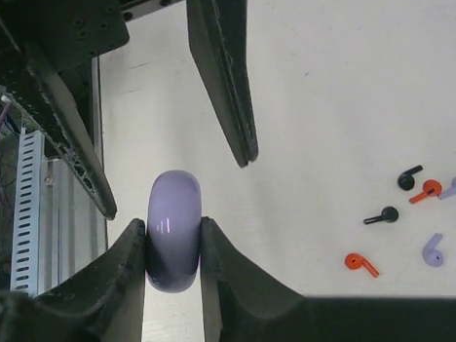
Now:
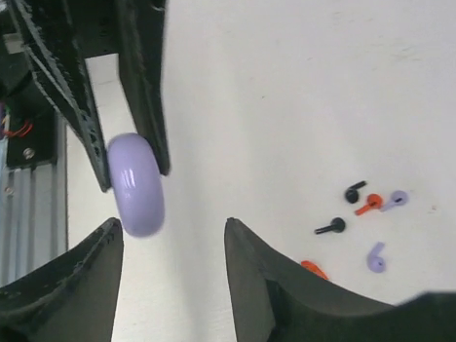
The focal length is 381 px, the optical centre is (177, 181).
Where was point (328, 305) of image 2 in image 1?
on the gripper
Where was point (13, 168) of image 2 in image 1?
[51, 158]
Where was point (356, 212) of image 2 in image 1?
[410, 200]
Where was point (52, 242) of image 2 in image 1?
[91, 230]
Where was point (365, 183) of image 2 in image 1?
[422, 168]
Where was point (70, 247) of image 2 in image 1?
[109, 241]
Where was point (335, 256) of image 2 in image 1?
[386, 248]
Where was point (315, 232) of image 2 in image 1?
[364, 222]
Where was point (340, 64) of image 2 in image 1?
[394, 33]
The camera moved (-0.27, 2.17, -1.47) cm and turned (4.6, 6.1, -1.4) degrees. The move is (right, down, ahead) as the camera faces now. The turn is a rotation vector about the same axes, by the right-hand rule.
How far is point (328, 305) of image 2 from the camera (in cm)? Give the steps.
Same point in image 1: it moves with the camera, so can't triangulate
Depth ≈ 6.9 cm
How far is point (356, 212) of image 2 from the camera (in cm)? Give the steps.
Same point in image 1: (410, 200)
Lens distortion: small
With the camera's turn undone = (410, 200) rotated by (-4.6, -6.1, 1.4) degrees = (358, 234)
Disparity in y = 234 − 212 = 22 px
Pixels from centre = 234 − 181 = 53 px
Depth = (focal length × move down − pixels from centre × move ahead) ÷ disparity = (381 × 2.17 − 53 × (-1.47)) ÷ 22 = (826.77 − (-77.91)) ÷ 22 = 904.68 ÷ 22 = 41.1 cm
